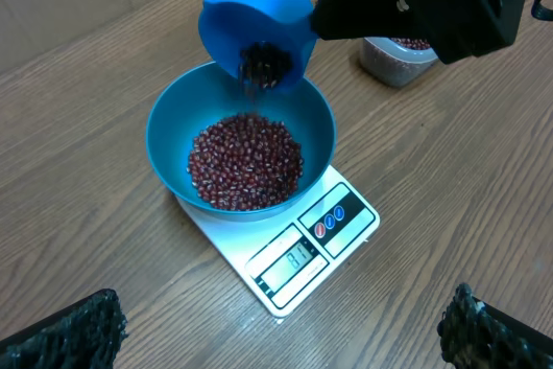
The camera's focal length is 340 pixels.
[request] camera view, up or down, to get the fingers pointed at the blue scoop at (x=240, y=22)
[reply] up
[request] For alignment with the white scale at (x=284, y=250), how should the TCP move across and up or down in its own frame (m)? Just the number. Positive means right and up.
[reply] -0.005, -0.131
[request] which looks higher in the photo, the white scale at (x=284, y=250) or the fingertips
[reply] the white scale at (x=284, y=250)
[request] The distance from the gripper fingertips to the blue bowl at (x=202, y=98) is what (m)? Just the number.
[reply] 0.299
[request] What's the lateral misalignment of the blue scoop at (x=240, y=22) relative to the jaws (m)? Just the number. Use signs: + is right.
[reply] -0.034
